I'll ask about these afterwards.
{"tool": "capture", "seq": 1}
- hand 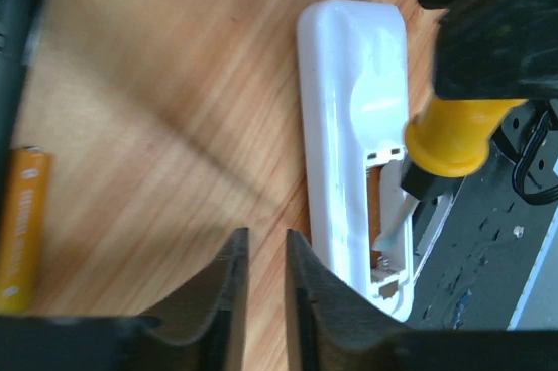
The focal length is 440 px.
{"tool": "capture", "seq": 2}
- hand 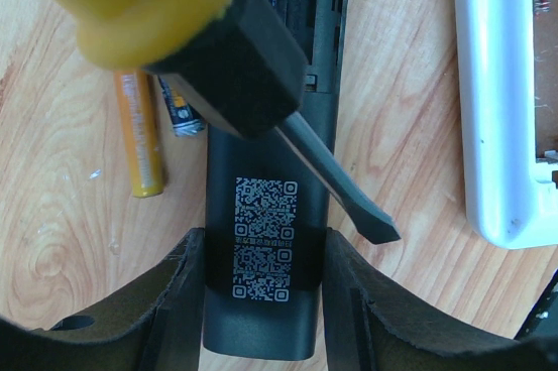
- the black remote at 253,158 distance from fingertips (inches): 1.3
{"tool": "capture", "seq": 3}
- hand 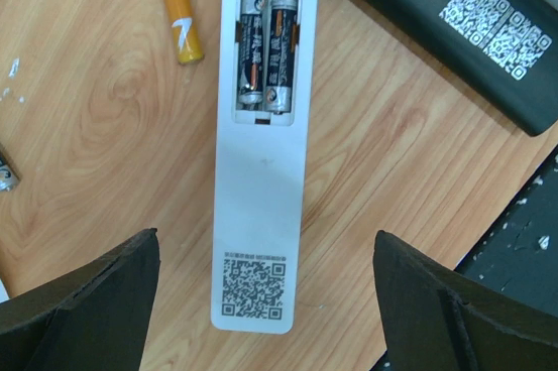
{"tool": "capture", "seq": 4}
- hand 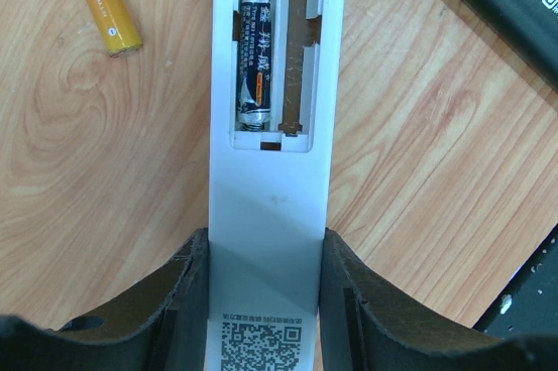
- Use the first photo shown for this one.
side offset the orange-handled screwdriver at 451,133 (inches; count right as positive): 1.5
